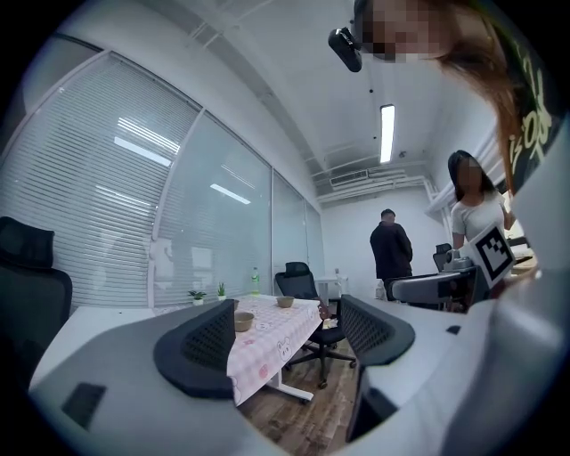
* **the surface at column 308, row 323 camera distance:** 59.2 cm
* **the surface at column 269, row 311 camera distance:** 67.5 cm
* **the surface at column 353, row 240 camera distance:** 312.9 cm
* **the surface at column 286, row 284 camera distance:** 141.5 cm
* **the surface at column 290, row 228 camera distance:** 199.0 cm
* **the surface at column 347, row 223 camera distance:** 330.6 cm
